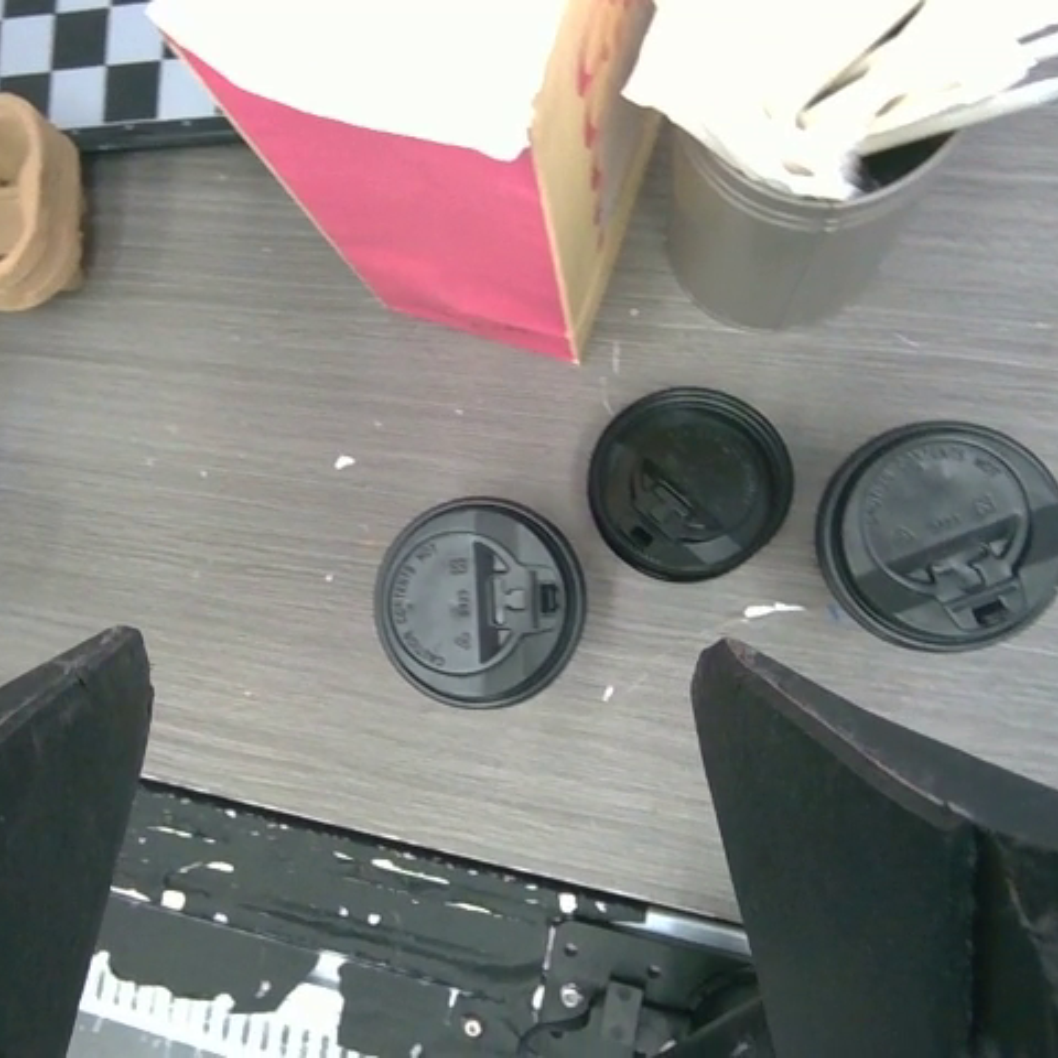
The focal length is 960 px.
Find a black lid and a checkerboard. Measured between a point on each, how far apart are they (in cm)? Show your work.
Black lid: pixel (946, 519), depth ≈ 35.8 cm
Checkerboard: pixel (76, 54), depth ≈ 55.2 cm
Offset in the image plane ≈ 48.9 cm
Depth offset = 55.2 − 35.8 = 19.4 cm
Straight-line distance = √(offset in the image plane² + depth offset²) = √(48.9² + 19.4²) = 52.6 cm
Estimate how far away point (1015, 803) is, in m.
0.08
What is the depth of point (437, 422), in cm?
51.0
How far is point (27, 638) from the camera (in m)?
0.55
